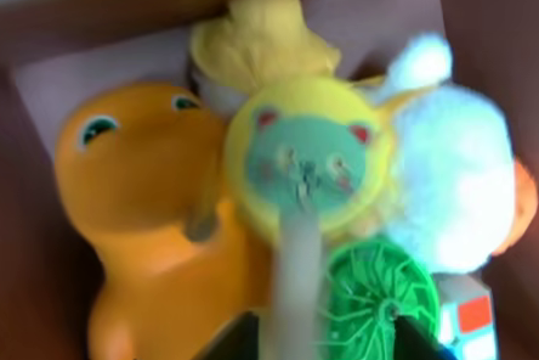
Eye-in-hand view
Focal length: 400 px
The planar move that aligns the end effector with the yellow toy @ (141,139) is 54 millimetres to the left and 35 millimetres up.
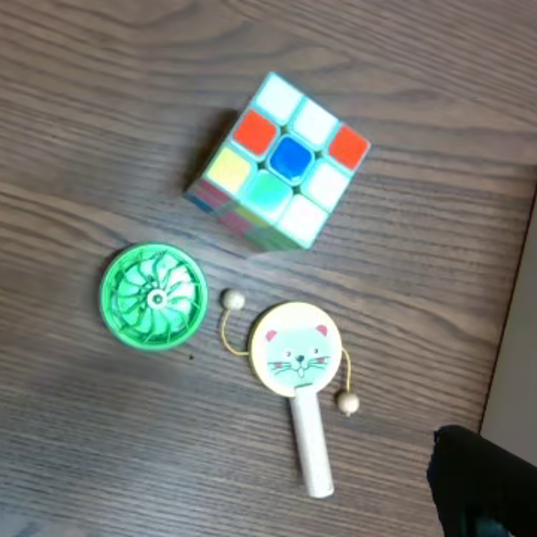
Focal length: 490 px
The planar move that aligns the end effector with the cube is 31 millimetres to the right and 14 millimetres up.
